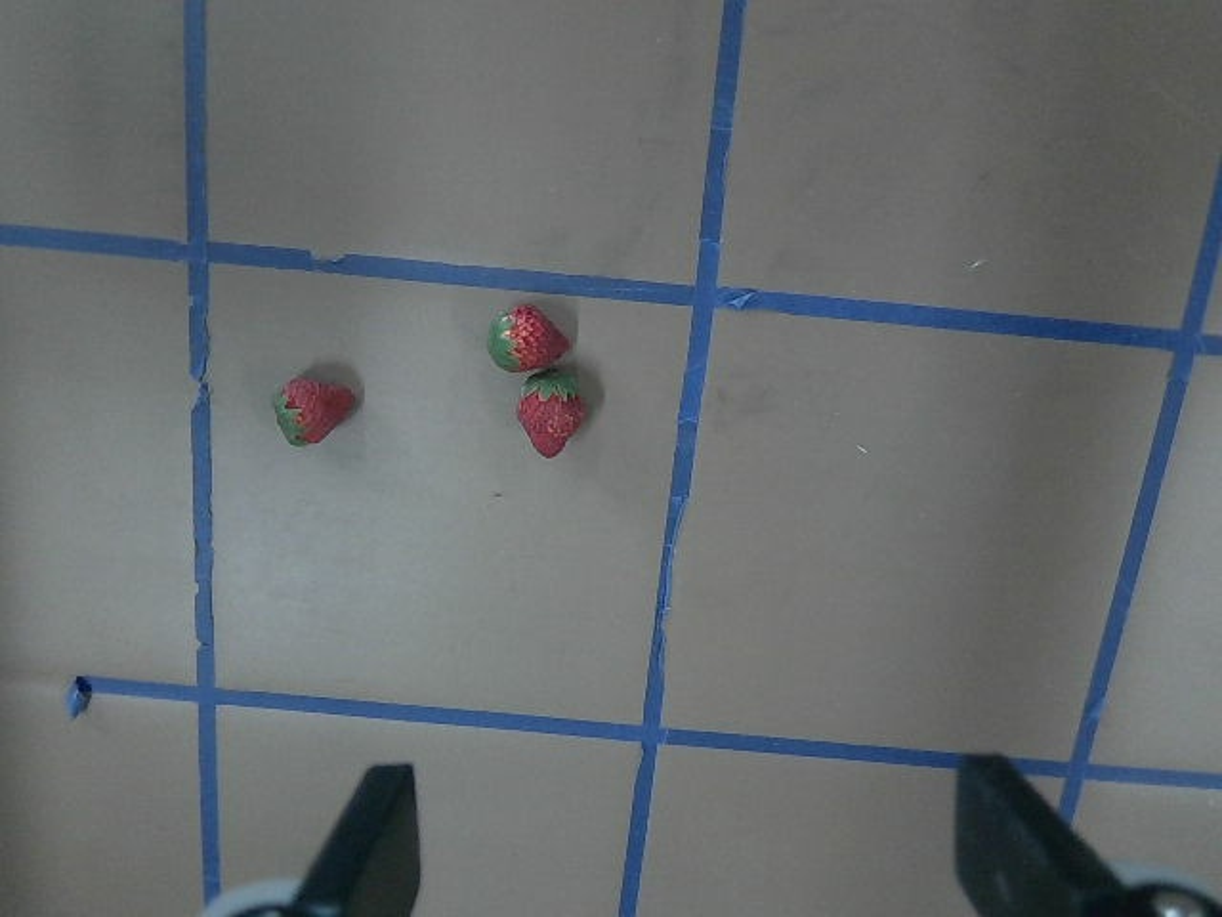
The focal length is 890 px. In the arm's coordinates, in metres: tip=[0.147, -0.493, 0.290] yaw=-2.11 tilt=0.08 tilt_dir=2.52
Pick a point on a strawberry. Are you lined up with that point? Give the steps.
Strawberry: at (524, 339)
Spot straight below the gripper: (647, 467)
Offset right in the image ≈ -0.056 m
Offset up in the image ≈ 0.067 m
Image right, in the arm's axes = (cos(yaw), sin(yaw)) = (cos(-2.11), sin(-2.11)) = (-0.513, -0.858)
Image up, in the arm's axes = (-sin(yaw), cos(yaw)) = (0.858, -0.513)
Move = offset right × image right + offset up × image up = -0.056 × (-0.513, -0.858) + 0.067 × (0.858, -0.513) = (0.086, 0.014) m
Target = tip + move = (0.147, -0.493) + (0.086, 0.014) = (0.233, -0.479) m
Length of the move = √(0.086² + 0.014²) = 0.087 m
Lined up (within 0.02 m)? 0.087 ≥ 0.02, so no
